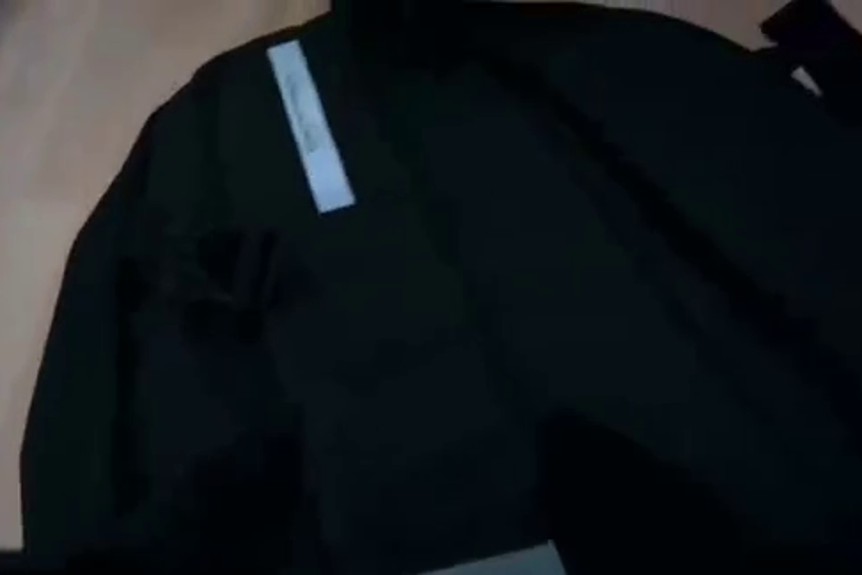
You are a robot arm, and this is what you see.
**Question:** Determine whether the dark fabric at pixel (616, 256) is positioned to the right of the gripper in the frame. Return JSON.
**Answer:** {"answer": true}

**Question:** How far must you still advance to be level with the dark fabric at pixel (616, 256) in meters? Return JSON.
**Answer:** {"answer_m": 0.115}

